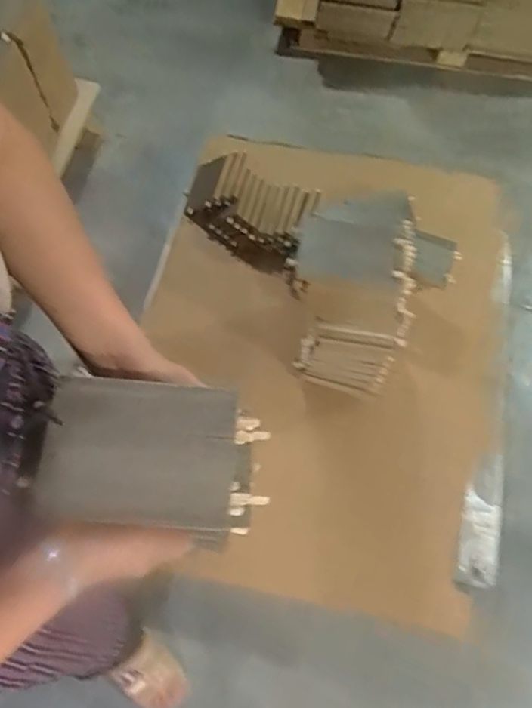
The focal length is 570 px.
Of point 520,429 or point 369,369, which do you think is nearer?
point 369,369

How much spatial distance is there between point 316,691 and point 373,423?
55.5cm

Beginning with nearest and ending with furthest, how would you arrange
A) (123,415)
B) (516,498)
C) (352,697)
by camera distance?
1. (123,415)
2. (352,697)
3. (516,498)

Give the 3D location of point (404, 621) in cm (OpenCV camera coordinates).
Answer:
(28.2, 54.5, 115.0)

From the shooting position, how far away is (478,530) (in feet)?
4.014

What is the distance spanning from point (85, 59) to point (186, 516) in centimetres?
188.4

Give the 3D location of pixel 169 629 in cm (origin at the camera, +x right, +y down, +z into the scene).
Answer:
(-19.9, 56.9, 116.9)

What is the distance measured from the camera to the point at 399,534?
120.4 centimetres

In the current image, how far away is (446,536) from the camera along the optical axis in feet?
3.973

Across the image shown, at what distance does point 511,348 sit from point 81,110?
1455mm

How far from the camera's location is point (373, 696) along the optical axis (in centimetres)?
111.6

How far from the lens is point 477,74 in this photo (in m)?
1.836

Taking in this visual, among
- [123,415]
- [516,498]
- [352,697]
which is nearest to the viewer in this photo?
[123,415]

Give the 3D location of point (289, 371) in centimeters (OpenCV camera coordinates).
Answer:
(5.6, 4.2, 134.1)

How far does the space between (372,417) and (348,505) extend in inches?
7.93

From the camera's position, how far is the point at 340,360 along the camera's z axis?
1.250 meters

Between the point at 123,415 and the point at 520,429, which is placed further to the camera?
the point at 520,429

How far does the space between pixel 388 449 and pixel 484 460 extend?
0.762 ft

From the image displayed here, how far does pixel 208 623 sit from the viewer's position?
3.853 ft

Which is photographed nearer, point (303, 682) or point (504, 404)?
point (303, 682)

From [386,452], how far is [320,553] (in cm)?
26.2

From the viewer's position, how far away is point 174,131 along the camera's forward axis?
184.1 cm

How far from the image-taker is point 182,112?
1.871 meters
